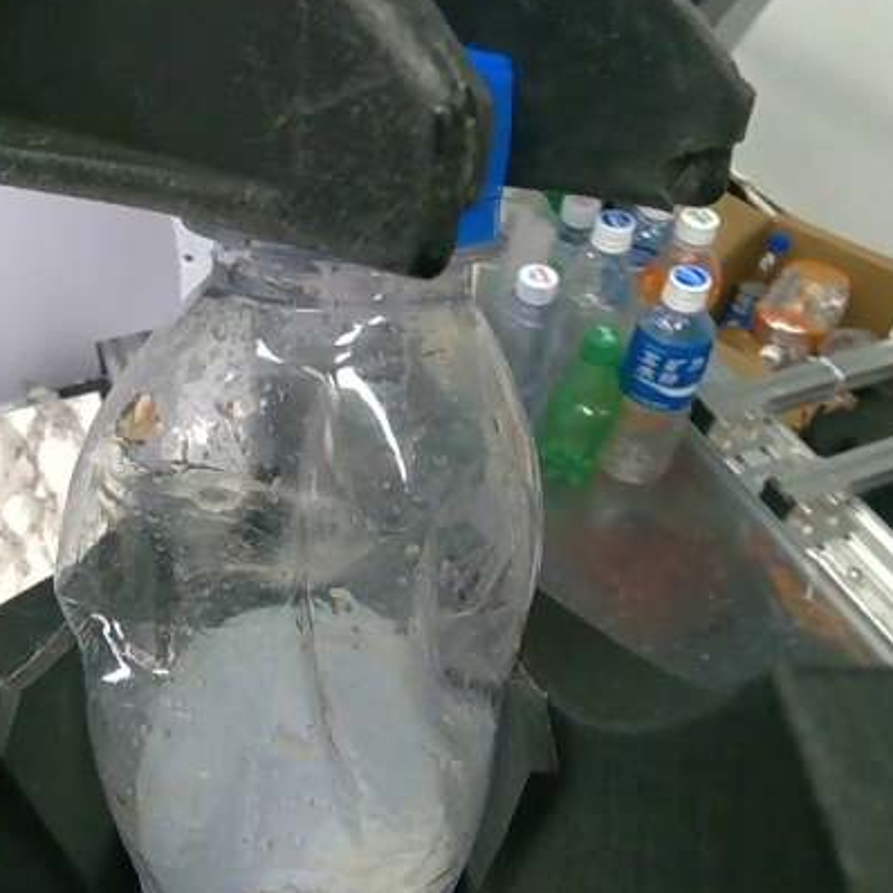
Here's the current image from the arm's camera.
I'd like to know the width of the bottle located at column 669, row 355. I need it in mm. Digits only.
62
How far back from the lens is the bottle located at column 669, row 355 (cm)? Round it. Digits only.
68
